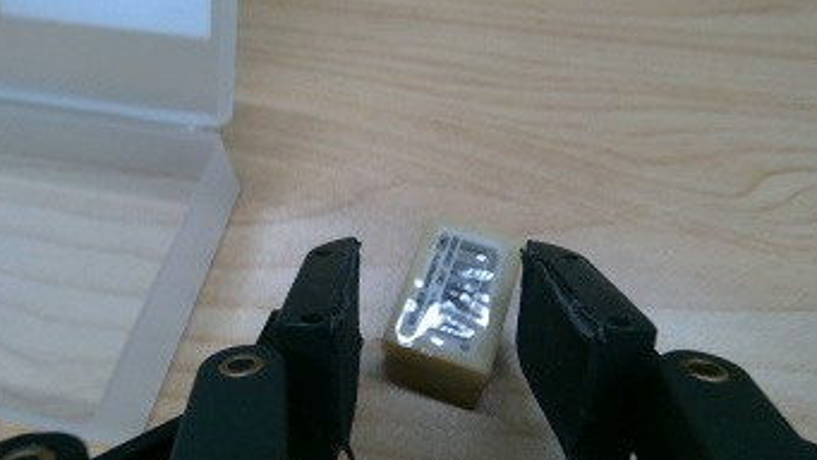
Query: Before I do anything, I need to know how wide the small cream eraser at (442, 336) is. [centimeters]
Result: about 2.2 cm
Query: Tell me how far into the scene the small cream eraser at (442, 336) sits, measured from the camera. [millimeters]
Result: about 105 mm
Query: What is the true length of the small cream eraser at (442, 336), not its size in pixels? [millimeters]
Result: about 37 mm
